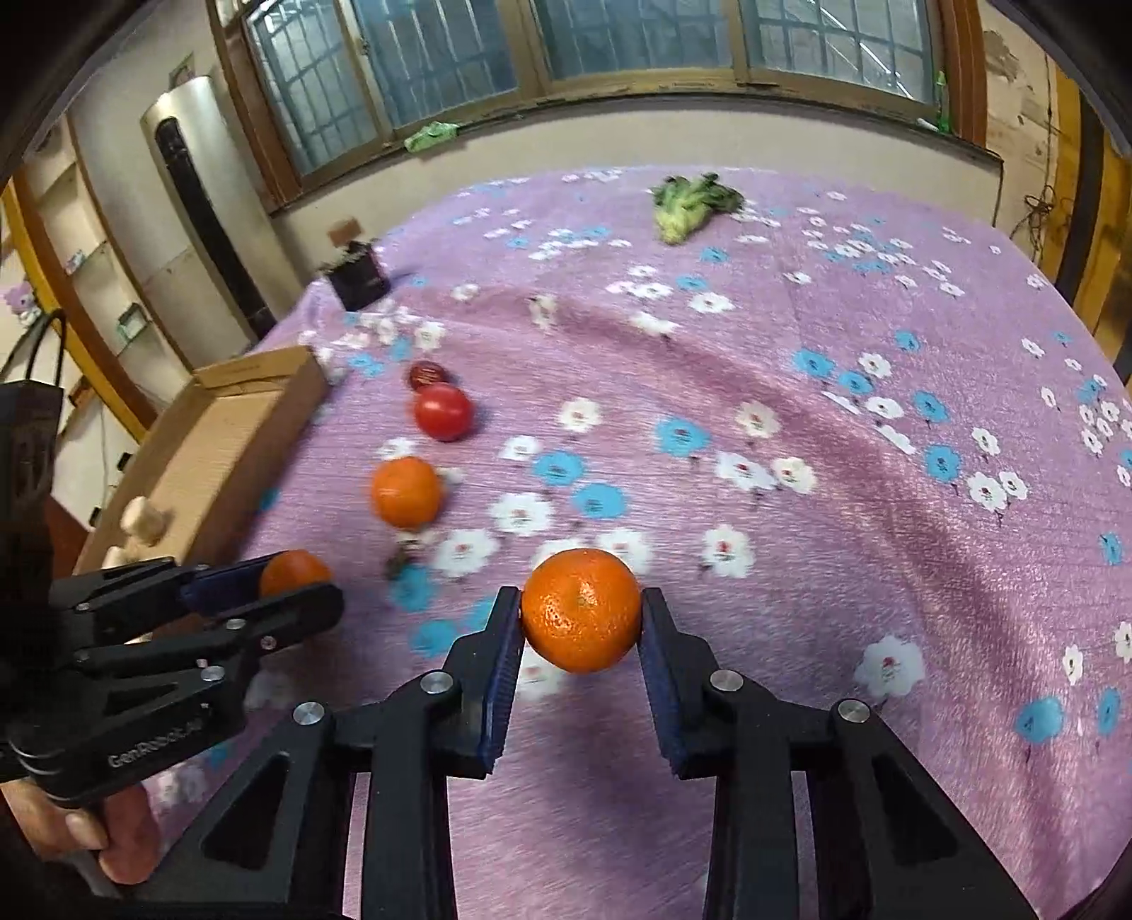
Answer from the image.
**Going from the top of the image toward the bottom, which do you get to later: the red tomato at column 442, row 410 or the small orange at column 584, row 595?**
The small orange.

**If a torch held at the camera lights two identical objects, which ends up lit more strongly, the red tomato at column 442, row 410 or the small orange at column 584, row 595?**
The small orange.

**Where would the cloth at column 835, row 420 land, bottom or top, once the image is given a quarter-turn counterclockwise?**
Top.

